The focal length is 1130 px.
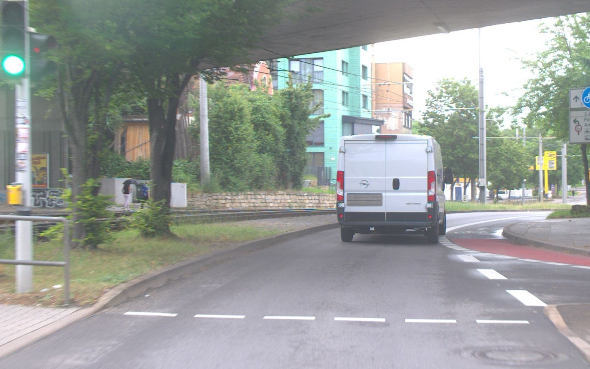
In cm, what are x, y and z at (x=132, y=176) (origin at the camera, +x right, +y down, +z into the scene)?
(-1015, -53, 7083)

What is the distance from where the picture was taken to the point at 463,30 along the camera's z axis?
37238 millimetres

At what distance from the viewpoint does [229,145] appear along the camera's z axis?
245ft

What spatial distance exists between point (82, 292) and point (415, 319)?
3496 millimetres

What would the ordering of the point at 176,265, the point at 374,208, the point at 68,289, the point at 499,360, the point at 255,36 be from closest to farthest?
the point at 499,360
the point at 68,289
the point at 176,265
the point at 255,36
the point at 374,208

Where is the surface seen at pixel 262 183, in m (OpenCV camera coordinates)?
(-2.26, -0.07, 78.14)

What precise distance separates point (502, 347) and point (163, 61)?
9.80 m

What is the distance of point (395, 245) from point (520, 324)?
11.3m

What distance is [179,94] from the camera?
1914 centimetres

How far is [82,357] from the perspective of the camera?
8982mm

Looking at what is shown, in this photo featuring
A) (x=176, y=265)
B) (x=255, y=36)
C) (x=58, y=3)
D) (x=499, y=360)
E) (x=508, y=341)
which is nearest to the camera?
(x=499, y=360)

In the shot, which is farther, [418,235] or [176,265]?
[418,235]

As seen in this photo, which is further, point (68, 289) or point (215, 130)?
point (215, 130)

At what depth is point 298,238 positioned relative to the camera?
2399cm

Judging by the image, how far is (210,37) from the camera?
16484 millimetres

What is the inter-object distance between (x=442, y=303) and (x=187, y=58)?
6.96 m

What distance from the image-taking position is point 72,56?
14.2m

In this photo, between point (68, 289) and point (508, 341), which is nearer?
point (508, 341)

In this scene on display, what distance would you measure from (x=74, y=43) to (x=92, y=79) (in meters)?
2.46

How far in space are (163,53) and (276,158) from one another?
199 ft

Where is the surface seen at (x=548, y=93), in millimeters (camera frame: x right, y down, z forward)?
(10572, -3738, 47193)

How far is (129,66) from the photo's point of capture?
17644mm

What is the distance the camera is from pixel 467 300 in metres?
13.1
